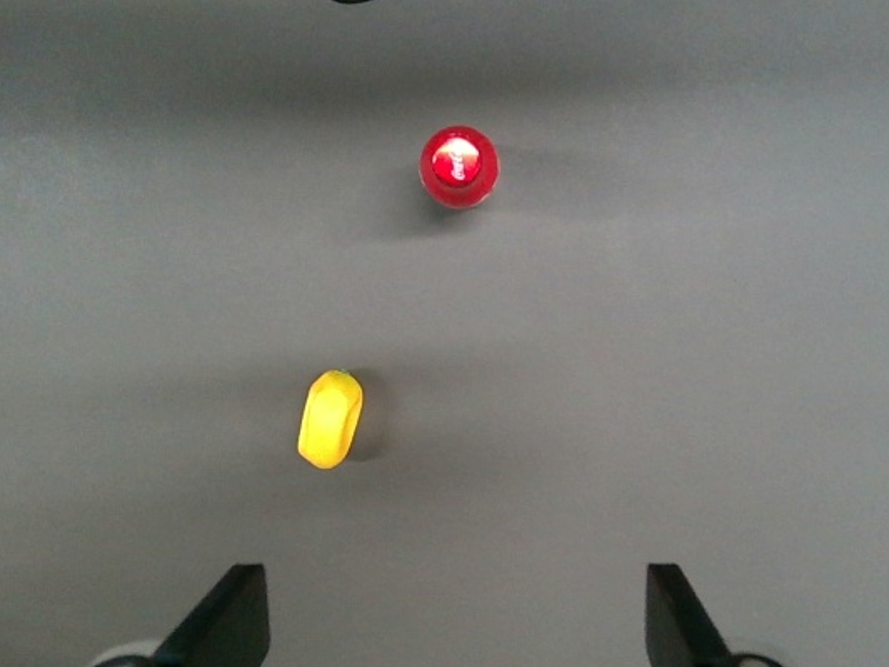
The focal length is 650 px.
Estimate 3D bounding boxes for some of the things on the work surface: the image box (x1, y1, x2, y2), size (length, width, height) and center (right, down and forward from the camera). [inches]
- yellow block: [299, 370, 364, 469], [3.0, 1.7, 1.7], [-3.6, 2.7, 21.3] in

